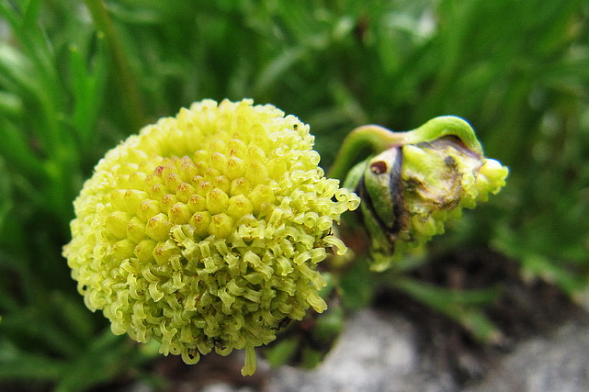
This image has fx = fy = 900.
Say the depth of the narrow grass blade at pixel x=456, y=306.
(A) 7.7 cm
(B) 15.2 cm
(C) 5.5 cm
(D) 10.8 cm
C
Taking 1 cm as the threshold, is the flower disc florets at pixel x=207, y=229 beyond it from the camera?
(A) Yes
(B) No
A
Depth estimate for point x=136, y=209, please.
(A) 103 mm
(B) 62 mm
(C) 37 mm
C
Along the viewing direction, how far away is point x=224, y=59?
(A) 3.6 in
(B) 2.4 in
B
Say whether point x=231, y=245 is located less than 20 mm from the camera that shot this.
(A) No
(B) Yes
A
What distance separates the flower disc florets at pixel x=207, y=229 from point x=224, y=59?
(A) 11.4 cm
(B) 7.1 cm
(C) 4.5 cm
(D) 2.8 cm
D
